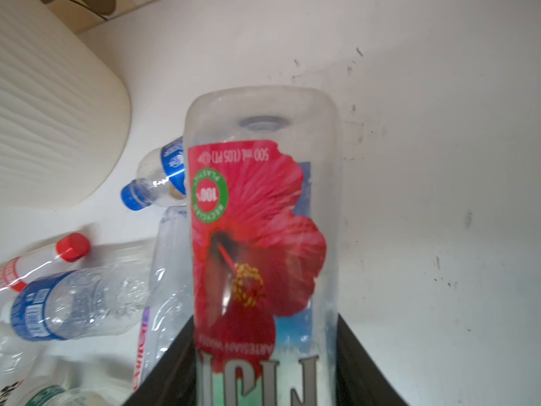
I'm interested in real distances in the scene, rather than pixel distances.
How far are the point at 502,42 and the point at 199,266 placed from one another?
13.07 inches

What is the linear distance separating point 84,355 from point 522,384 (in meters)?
0.409

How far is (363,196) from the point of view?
223 mm

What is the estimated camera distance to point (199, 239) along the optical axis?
7.5cm

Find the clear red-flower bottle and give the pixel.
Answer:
[258,210]

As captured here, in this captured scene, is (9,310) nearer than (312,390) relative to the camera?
No

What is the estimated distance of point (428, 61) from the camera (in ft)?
0.771

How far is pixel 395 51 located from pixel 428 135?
3.87 inches

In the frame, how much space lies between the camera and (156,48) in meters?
0.339

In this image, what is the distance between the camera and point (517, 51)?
0.217 metres

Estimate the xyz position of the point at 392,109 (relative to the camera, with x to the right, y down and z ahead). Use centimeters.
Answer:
(12.4, -8.9, 23.3)

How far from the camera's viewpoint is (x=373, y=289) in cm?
20.5

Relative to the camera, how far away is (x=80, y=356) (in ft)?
0.860

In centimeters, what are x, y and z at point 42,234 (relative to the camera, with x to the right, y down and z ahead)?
(-32.4, 4.2, 31.5)

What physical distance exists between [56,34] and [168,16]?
0.576 feet

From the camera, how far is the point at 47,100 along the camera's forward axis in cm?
21.6

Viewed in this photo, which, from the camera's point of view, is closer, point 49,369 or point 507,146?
point 507,146

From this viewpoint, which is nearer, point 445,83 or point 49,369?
point 445,83
